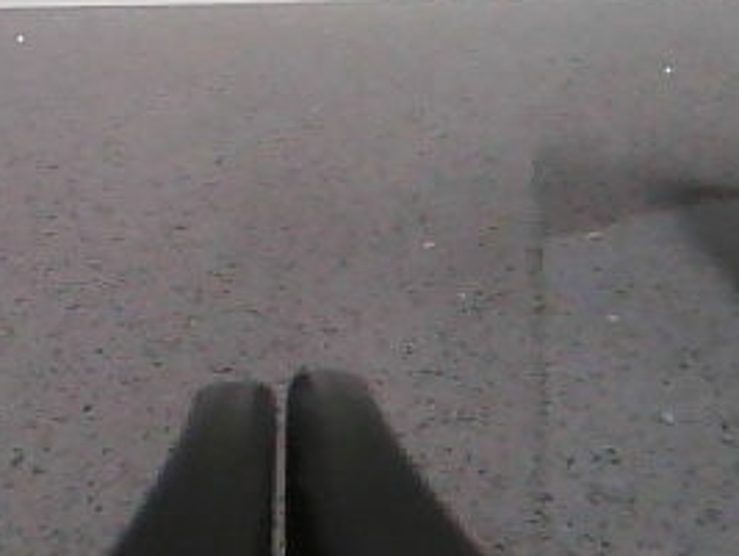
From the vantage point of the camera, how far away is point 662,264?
0.397 metres

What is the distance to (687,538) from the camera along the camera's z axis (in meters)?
0.287

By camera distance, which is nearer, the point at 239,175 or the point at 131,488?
the point at 131,488

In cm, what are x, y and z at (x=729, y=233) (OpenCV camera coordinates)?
(10.6, -1.4, 41.6)

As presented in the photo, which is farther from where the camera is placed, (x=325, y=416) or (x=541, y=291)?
(x=541, y=291)

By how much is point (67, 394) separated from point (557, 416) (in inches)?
4.45

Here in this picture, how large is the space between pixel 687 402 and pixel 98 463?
0.449 ft

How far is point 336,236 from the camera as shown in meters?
0.403

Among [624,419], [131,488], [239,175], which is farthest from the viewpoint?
[239,175]

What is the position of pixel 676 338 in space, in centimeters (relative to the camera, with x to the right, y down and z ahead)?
(7.7, 1.5, 35.8)

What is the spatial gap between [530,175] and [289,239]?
0.094 metres

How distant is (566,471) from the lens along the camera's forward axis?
0.305m

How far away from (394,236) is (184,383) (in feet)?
0.329

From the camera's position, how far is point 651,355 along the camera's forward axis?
35.0 cm

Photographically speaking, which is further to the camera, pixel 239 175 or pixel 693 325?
pixel 239 175

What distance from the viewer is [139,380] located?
327 millimetres

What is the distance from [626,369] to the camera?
13.55 inches

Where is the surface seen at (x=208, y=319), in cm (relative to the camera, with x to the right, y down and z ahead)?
(-4.1, 1.1, 35.5)

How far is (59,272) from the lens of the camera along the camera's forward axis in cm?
37.4

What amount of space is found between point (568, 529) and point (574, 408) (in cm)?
4.5

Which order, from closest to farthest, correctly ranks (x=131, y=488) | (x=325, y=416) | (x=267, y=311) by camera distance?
(x=325, y=416) → (x=131, y=488) → (x=267, y=311)

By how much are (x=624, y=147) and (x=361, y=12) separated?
0.169 m

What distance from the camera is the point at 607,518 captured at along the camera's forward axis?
0.957 ft
